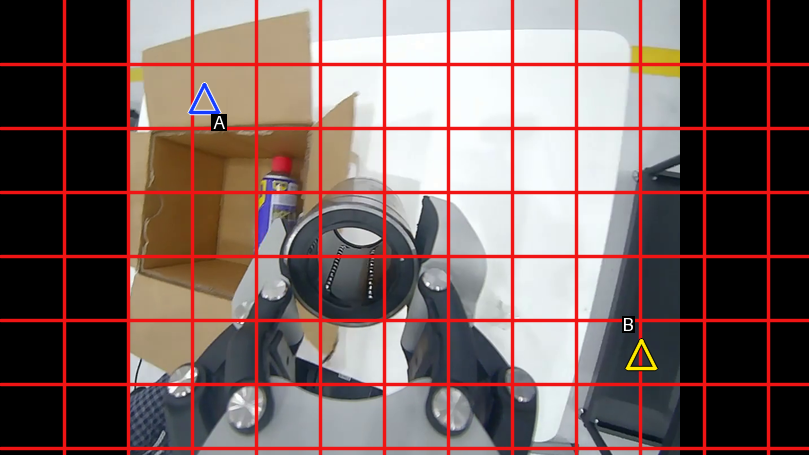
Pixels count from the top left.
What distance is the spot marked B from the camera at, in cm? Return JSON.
{"value_cm": 87.1}
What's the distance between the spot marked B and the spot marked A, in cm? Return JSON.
{"value_cm": 127.1}
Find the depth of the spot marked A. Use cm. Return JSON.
{"value_cm": 31.5}
